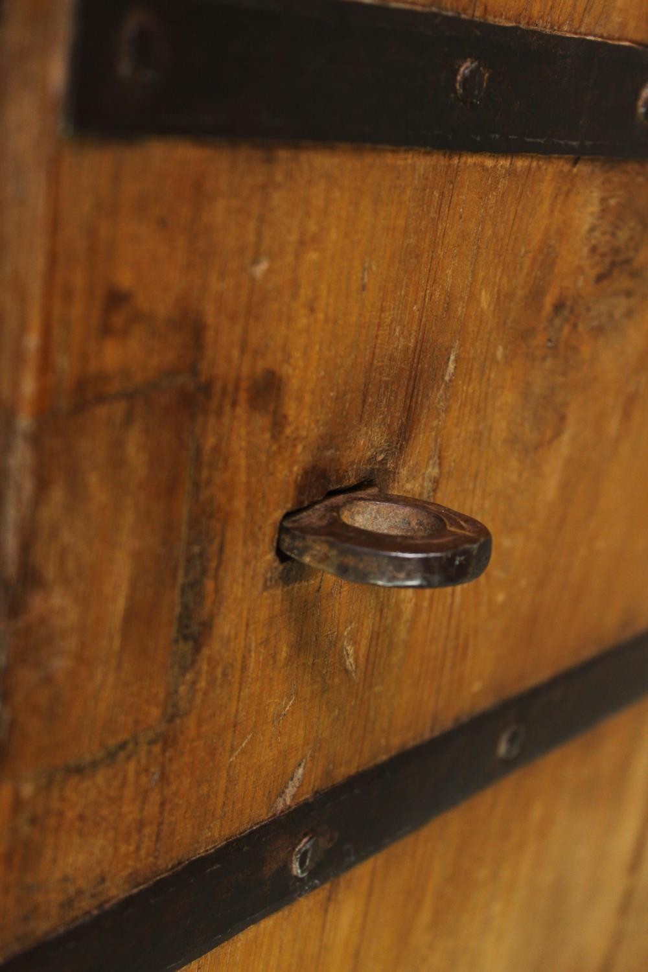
The Euclidean distance from the rusted metal loop at pixel (387,540) to the round rivet head at pixel (141,48) measures 11 centimeters.
Between the round rivet head at pixel (141,48) and the rusted metal loop at pixel (387,540), the more distant from the lens is the rusted metal loop.
The surface at (269,78) lies at roughly 33 centimeters from the camera.
In this image, the depth of the surface at (159,266) is roughly 33 centimeters.
Seen from the camera, the surface at (611,38) lies at a depth of 43 centimeters.
